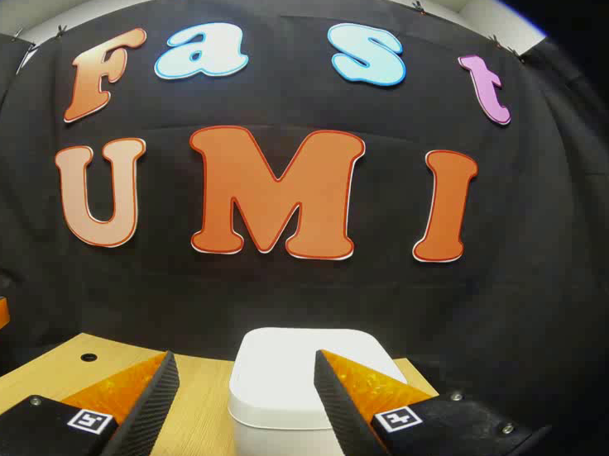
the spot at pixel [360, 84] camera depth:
20.3 inches
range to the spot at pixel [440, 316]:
24.8 inches
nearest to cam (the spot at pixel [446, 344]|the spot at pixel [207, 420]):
the spot at pixel [207, 420]
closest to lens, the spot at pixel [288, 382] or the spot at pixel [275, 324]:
the spot at pixel [288, 382]
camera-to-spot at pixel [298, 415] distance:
8.0 inches
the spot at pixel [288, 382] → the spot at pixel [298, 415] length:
1.9 inches
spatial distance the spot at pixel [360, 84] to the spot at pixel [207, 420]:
35.6 inches
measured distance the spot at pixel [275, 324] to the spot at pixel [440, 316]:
18.1 inches
